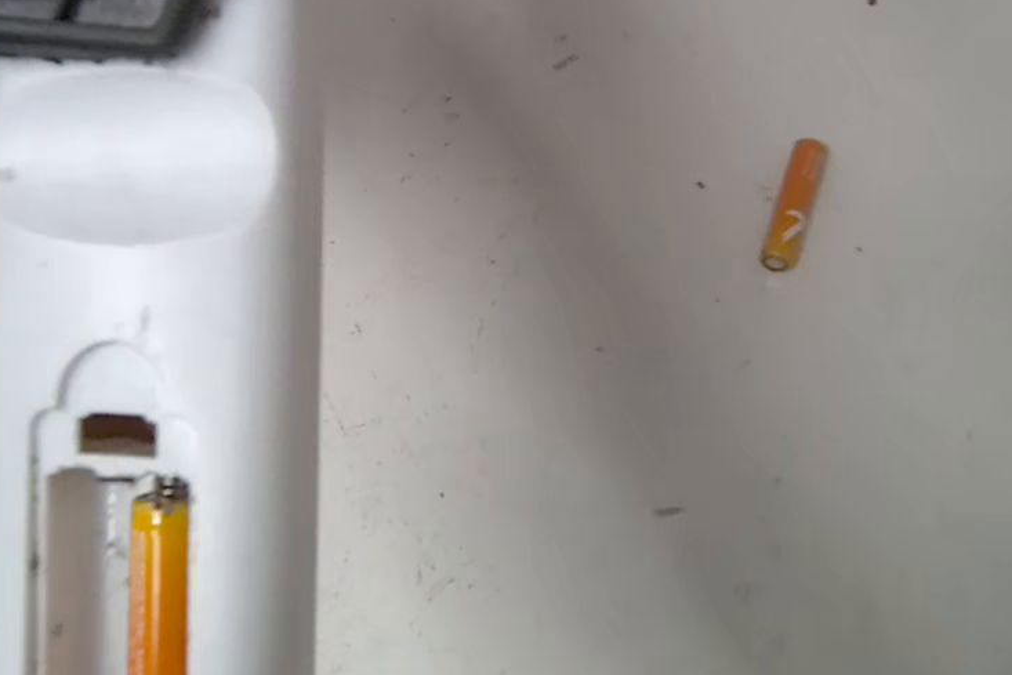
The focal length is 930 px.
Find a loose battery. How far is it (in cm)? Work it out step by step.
Pixel: (795, 206)
Endpoints: (776, 272), (812, 140)
Size in the image = sqrt((812 - 776)^2 + (272 - 140)^2) = 137 px
Physical size ≈ 4.5 cm
Depth = focal length * physical size / size in the image = 930 * 4.5 / 137 = 30.5 cm
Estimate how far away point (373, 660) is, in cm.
26.7
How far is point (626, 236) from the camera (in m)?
0.31
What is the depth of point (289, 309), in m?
0.12
